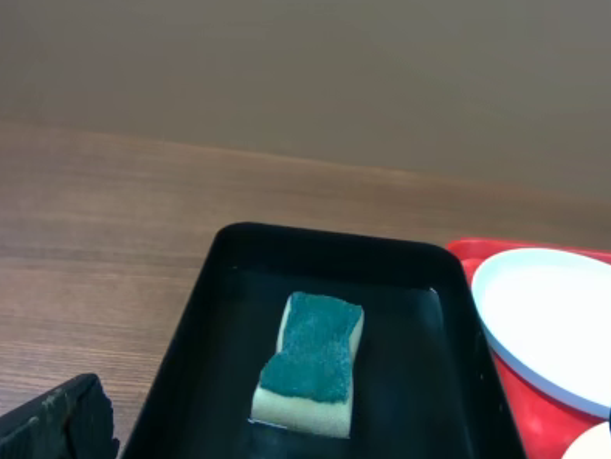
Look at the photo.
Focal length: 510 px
(1) how far is the green-and-yellow sponge near <312, 362> in front of gripper along the direction its pointing
(in centimetres) A rough figure will do. Spell it out.
Solution: Fifteen centimetres
(2) With respect to the gripper, is the green-and-yellow sponge near <312, 362> located on the left or on the right?
Solution: Left
(3) Left or right of the claw is the black tray near <199, 391>?
Solution: Left
(4) Tell me whether the jaws would still fall short of the black tray near <199, 391> once pushed 6 centimetres along their axis. (yes/no)
Solution: Yes
